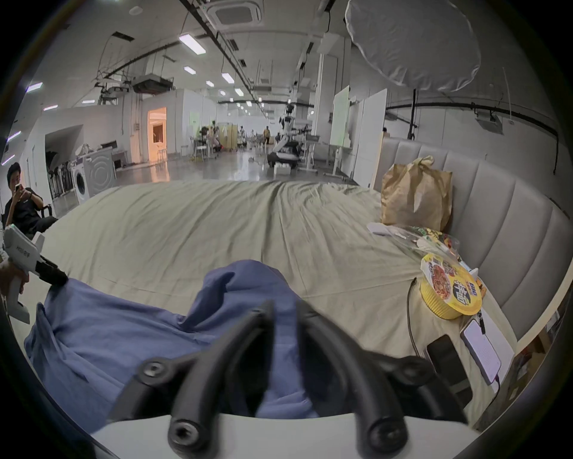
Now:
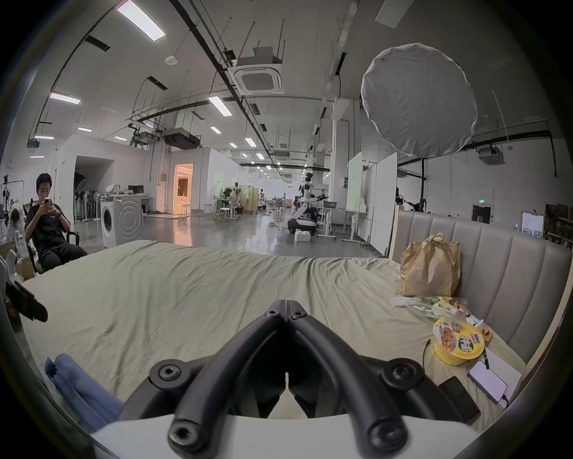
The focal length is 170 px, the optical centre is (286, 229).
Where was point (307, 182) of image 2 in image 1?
[288, 114]
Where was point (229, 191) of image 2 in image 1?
[206, 129]
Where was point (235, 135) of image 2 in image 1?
[211, 73]
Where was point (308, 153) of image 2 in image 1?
[292, 88]
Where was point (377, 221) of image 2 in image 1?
[362, 156]
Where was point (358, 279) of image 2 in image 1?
[332, 202]
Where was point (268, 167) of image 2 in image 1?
[248, 103]
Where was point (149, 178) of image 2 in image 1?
[121, 132]
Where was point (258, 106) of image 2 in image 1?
[237, 42]
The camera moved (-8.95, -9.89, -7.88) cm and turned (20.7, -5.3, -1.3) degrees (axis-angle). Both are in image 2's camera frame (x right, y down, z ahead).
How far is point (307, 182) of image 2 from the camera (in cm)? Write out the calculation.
Same point in image 1: (288, 114)
Lens distortion: too large to triangulate
Depth by eye ~ 401.0 cm
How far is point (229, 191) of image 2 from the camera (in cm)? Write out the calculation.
Same point in image 1: (206, 129)
Lens distortion: too large to triangulate
Depth by eye ~ 615.7 cm
